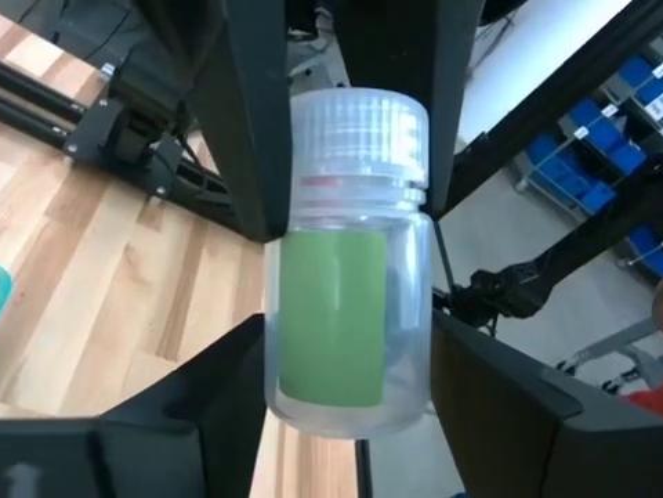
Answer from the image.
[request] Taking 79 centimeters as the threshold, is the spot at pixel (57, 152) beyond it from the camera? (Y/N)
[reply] N
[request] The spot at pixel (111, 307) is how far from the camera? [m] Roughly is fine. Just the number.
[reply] 0.44
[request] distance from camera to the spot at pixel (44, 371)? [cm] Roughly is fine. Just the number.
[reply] 36
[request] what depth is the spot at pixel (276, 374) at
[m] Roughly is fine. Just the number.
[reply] 0.09
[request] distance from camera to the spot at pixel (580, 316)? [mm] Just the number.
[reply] 3260
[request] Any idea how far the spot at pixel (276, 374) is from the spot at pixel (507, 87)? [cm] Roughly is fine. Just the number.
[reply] 448
